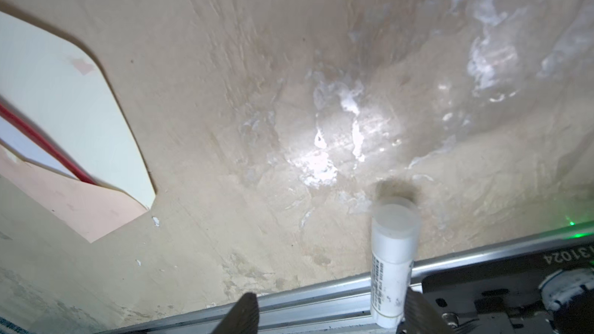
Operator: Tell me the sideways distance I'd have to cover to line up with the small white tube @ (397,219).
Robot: That's 3.5 cm right.
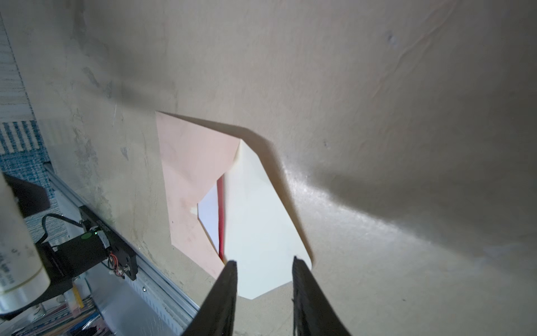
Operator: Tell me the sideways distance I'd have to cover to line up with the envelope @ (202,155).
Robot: That's 5.3 cm left.
